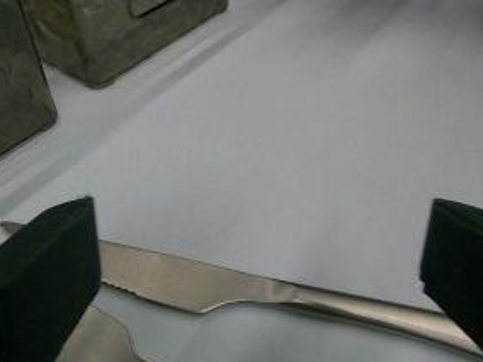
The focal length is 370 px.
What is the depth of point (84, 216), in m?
0.077
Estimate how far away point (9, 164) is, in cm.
18.7
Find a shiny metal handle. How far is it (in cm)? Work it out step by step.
Location: (417, 322)
Edges: (390, 331), (397, 304)
Apparent size = √((397 - 390)² + (331 - 304)²) = 28 px
Actual size ≈ 1.1 cm
Depth = focal length × actual size / apparent size = 370 × 1.1 / 28 = 14.5 cm
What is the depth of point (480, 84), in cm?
26.3
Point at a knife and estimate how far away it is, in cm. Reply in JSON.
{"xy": [191, 286], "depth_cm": 15.0}
